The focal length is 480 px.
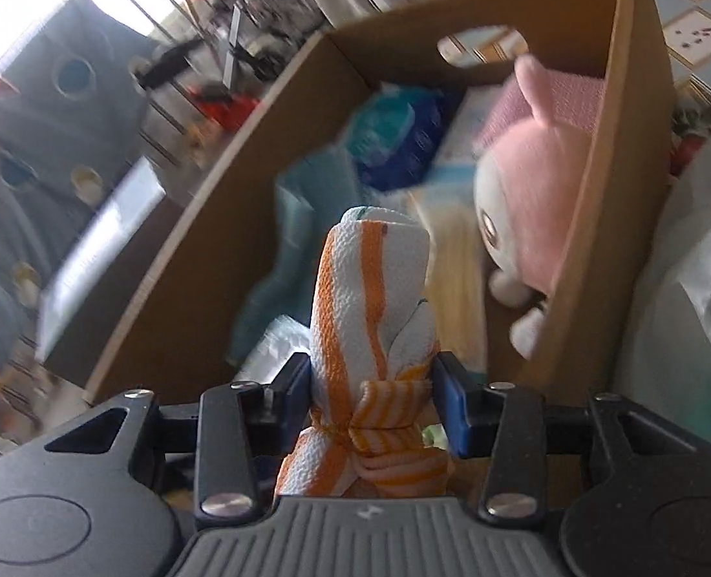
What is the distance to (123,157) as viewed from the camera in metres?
2.157

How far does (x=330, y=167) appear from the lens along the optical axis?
344 mm

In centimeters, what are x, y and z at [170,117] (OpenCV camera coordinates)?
(-97.7, -88.1, 230.7)

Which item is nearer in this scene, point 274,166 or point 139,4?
point 274,166

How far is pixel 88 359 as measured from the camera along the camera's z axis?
113.4 centimetres

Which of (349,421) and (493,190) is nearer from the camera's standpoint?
(349,421)

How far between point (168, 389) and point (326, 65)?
291 mm

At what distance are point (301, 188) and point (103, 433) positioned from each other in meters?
0.290

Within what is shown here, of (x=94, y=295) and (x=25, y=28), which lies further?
(x=25, y=28)

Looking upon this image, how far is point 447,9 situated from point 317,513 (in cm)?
37.2

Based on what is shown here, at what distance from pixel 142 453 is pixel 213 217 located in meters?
0.281

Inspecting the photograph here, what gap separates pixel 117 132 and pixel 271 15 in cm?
100.7

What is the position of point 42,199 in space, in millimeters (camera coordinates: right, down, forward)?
(-1486, -389, 1922)

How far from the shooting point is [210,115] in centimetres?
210.8

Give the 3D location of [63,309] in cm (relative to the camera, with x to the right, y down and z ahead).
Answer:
(-78.2, 6.8, 112.9)

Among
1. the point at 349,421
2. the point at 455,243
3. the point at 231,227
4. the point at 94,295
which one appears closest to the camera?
the point at 349,421

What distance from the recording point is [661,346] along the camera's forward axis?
0.152 meters

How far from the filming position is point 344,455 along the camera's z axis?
0.386 feet

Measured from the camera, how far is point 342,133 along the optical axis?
0.395 m

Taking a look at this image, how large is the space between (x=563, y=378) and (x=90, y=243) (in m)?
1.399

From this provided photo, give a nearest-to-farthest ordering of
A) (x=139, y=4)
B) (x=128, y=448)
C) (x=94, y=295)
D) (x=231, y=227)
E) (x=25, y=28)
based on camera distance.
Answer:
(x=128, y=448) < (x=231, y=227) < (x=94, y=295) < (x=25, y=28) < (x=139, y=4)

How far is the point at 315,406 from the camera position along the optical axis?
119 millimetres

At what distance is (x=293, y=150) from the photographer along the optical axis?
371 mm
